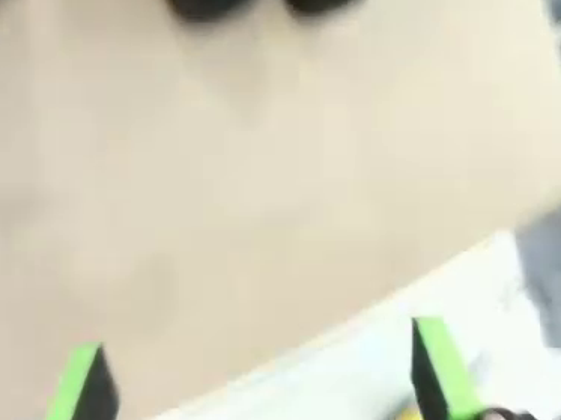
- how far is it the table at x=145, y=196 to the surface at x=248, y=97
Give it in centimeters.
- 12.6 centimeters
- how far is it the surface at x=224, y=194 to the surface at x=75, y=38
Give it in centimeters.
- 17.5 centimeters
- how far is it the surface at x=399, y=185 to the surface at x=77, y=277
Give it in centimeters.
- 31.9 centimeters
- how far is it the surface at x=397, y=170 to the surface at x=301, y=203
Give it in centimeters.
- 11.9 centimeters
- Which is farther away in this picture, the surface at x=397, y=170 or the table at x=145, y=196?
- the surface at x=397, y=170
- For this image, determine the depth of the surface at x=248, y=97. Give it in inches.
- 18.2 inches
